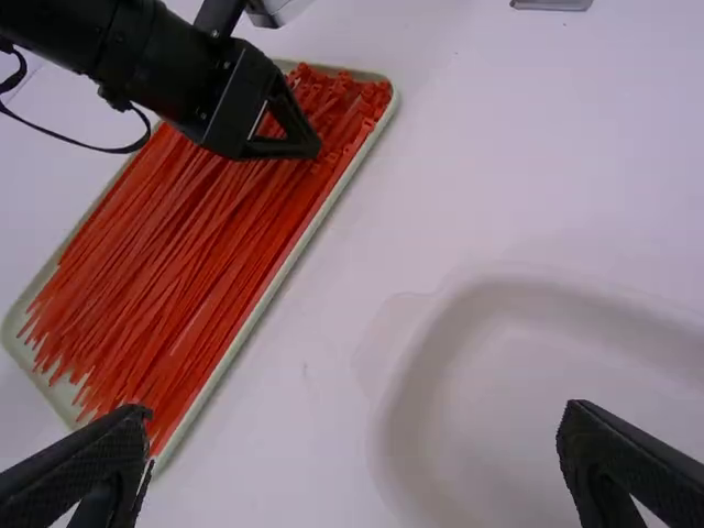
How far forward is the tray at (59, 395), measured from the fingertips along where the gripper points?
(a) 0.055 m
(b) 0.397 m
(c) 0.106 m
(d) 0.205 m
d
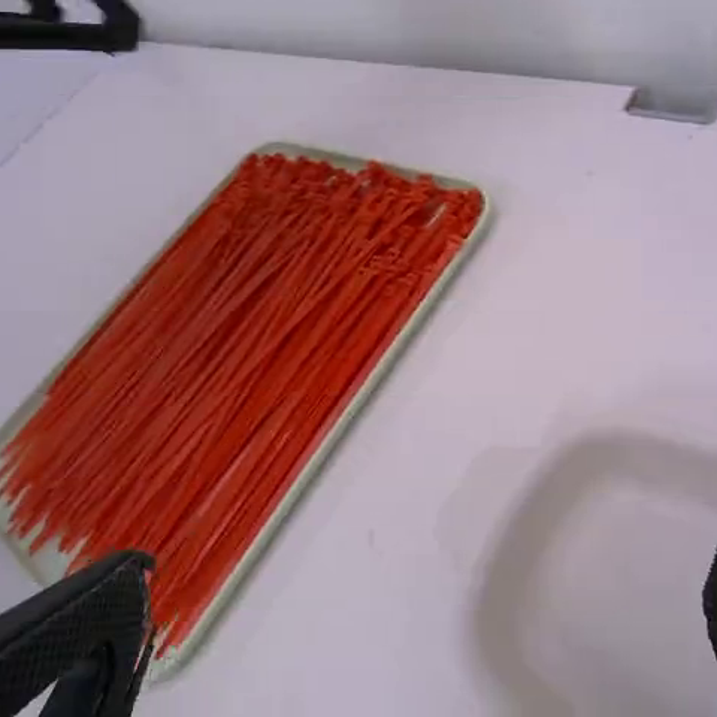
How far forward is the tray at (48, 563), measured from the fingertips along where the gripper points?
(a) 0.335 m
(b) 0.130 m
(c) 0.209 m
c
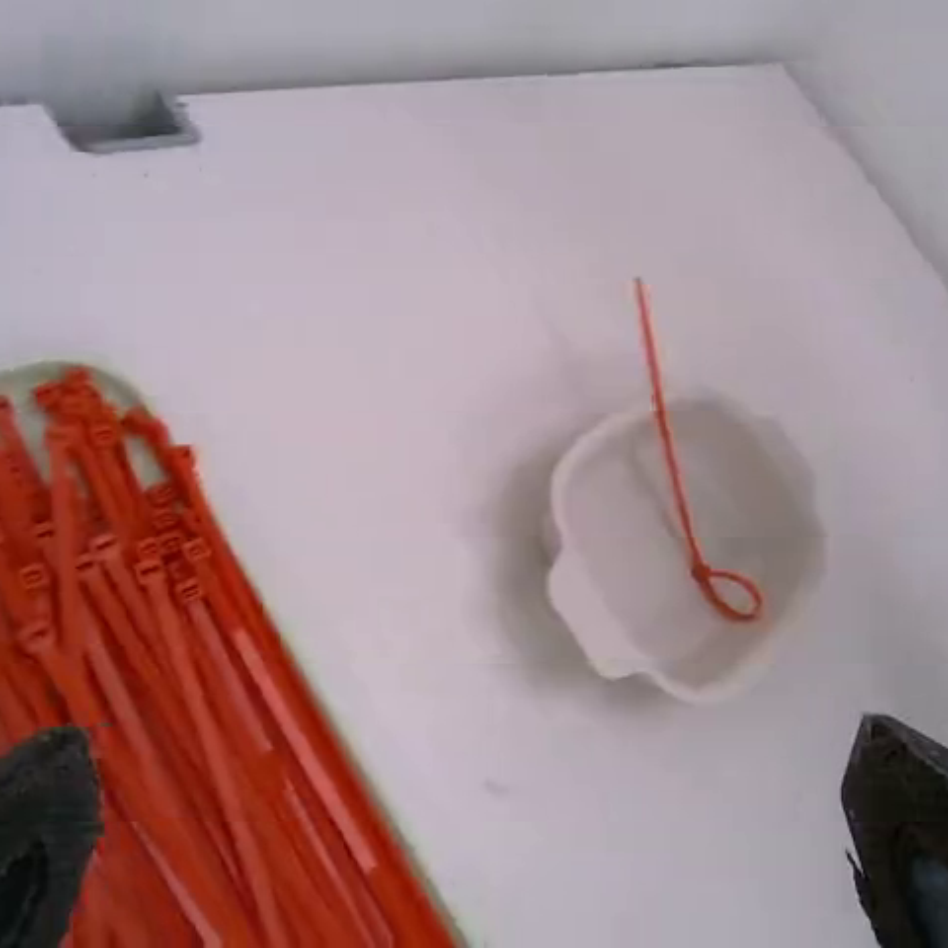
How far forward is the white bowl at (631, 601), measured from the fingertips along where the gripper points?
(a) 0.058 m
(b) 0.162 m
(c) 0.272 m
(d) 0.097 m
c
